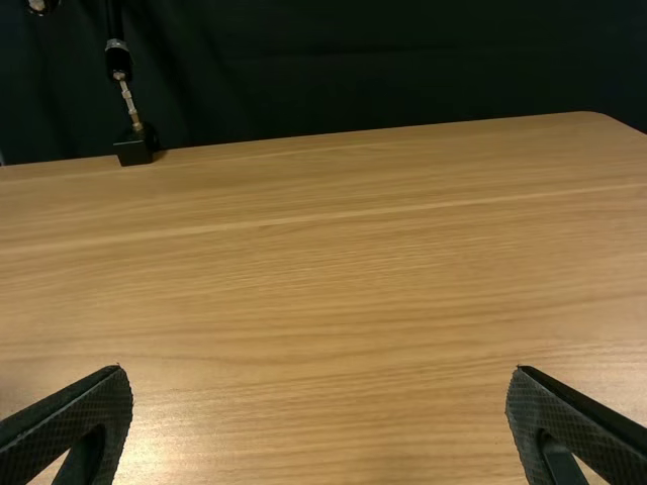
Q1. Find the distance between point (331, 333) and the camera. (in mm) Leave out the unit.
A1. 289

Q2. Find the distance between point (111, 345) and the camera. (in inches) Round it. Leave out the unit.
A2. 12

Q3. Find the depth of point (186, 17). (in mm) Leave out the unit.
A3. 597

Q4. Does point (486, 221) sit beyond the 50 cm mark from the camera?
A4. no

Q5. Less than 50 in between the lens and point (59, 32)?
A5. yes

